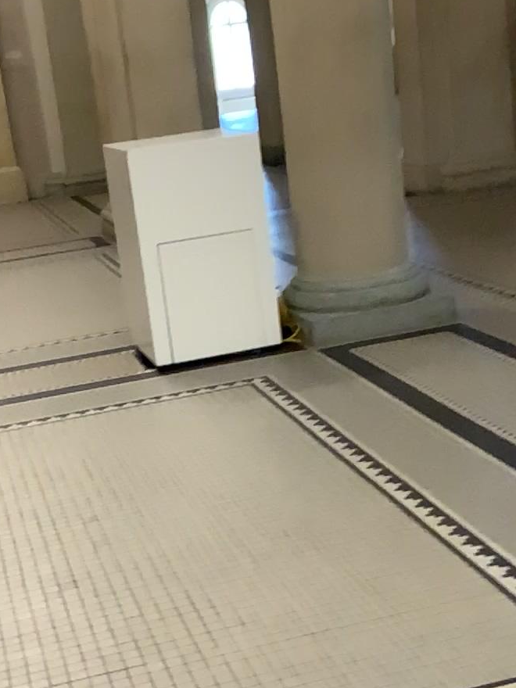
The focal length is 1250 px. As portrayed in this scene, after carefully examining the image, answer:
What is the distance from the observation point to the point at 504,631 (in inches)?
112

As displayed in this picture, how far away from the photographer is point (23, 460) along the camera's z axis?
458 cm

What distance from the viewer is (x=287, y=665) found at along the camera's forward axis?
2808 mm

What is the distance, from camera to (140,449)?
4540 mm

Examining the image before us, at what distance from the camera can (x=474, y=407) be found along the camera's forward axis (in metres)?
4.51

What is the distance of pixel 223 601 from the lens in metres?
3.18

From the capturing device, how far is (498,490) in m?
3.72

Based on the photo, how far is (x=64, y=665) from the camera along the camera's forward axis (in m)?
2.93

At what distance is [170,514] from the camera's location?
386cm
